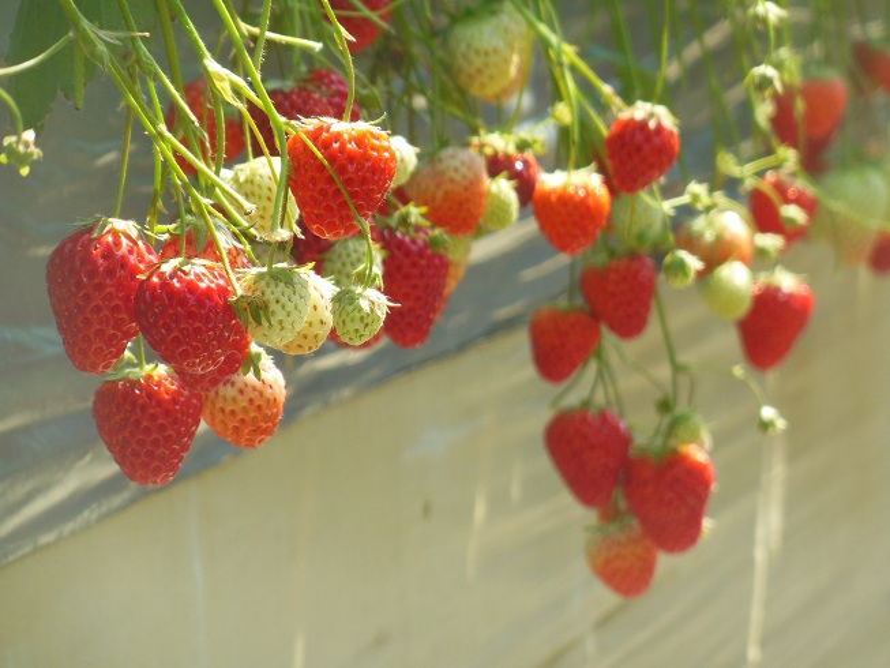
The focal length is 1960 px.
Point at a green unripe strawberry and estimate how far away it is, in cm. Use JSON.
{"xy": [263, 196], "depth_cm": 58.4}
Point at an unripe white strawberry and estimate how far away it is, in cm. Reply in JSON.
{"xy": [247, 404], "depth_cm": 60.8}
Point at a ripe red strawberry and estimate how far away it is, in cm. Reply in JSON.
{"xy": [97, 291], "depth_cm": 54.3}
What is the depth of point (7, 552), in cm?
71.6
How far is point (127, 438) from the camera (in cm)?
59.4
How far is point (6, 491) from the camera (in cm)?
71.1
